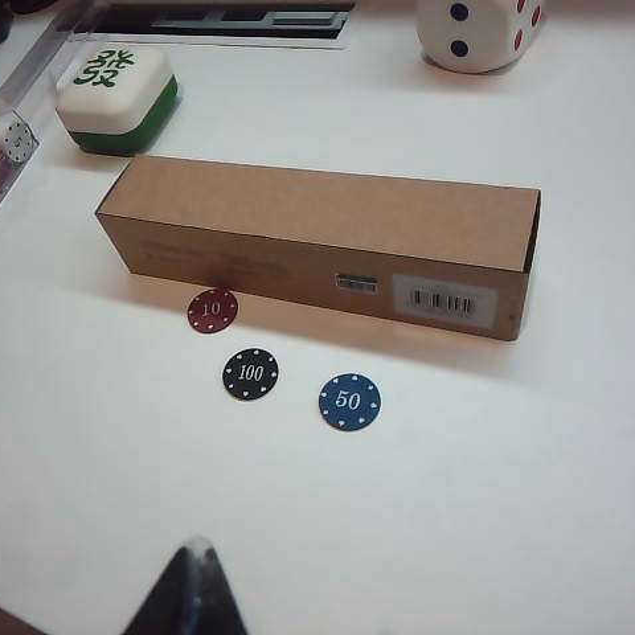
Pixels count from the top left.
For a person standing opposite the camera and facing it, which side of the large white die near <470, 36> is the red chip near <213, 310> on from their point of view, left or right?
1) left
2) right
2) right
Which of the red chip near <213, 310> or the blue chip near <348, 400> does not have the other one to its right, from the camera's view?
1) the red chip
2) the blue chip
2) the blue chip
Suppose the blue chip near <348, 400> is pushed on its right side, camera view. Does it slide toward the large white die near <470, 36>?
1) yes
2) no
2) no
